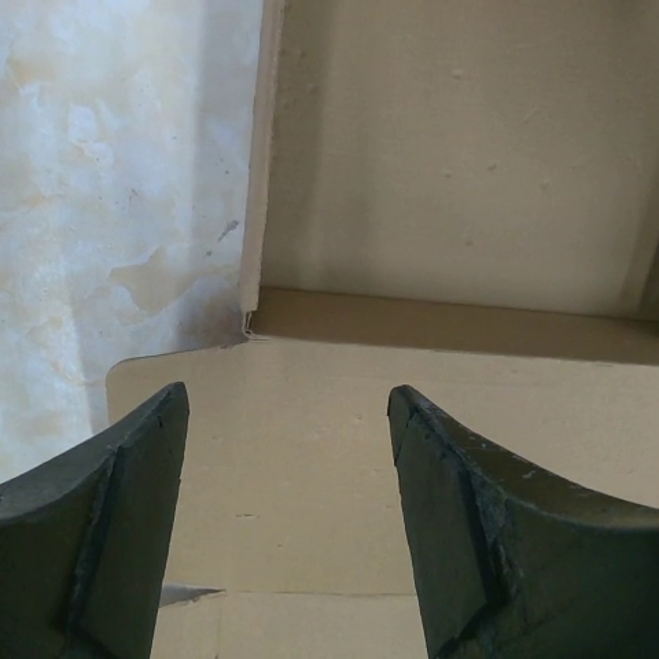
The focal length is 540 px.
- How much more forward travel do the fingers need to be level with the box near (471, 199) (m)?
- 0.143 meters
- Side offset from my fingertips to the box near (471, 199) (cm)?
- right 8.8 centimeters
